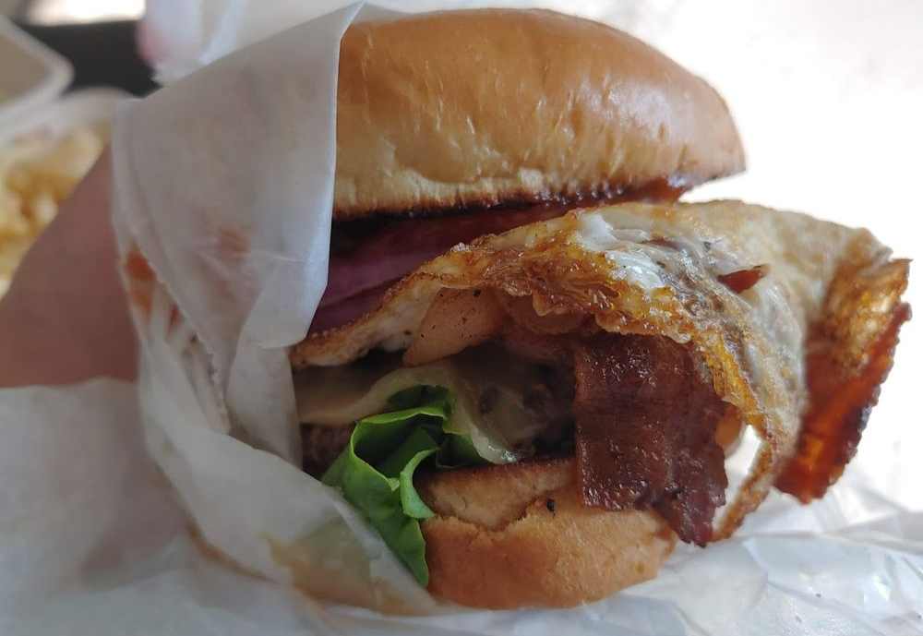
Input: Does the cooked bacon at column 648, row 432 measure wider than 5.5 cm across?
(A) Yes
(B) No
Output: B
Input: The burger: how wide?
(A) 11.6 cm
(B) 21.7 cm
Output: A
Input: Need depth of the browned bun crust at column 514, row 114 from the camera.
(A) 23.1 cm
(B) 49.5 cm
Output: A
